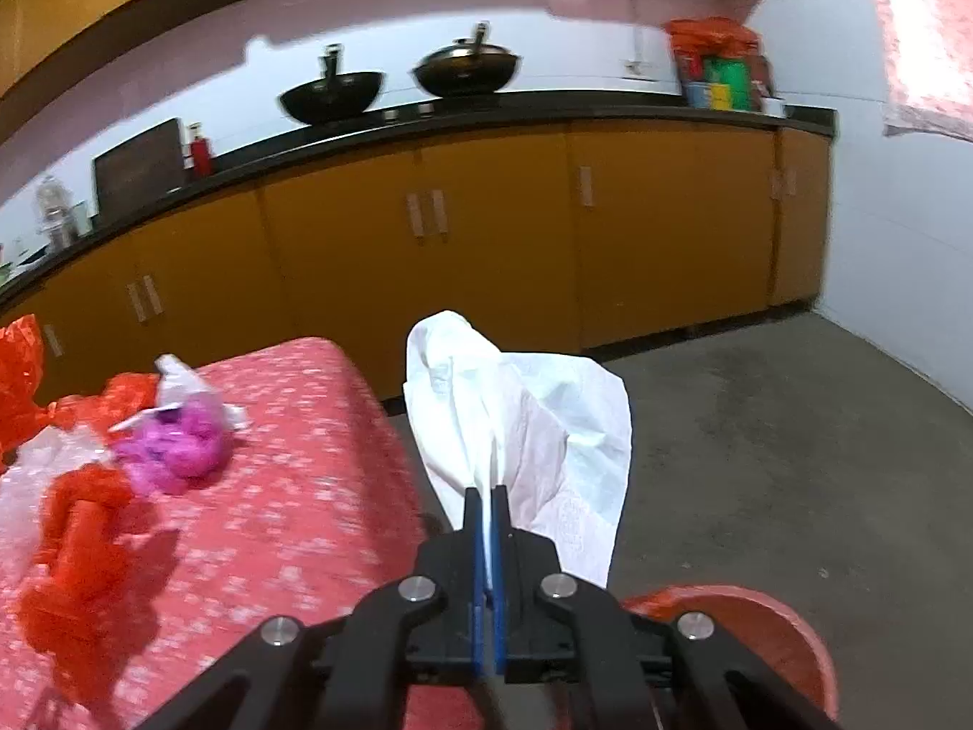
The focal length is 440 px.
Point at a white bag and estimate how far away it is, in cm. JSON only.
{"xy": [536, 424], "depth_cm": 14.6}
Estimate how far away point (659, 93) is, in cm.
141.0
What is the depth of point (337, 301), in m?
1.02
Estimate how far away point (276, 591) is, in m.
0.21
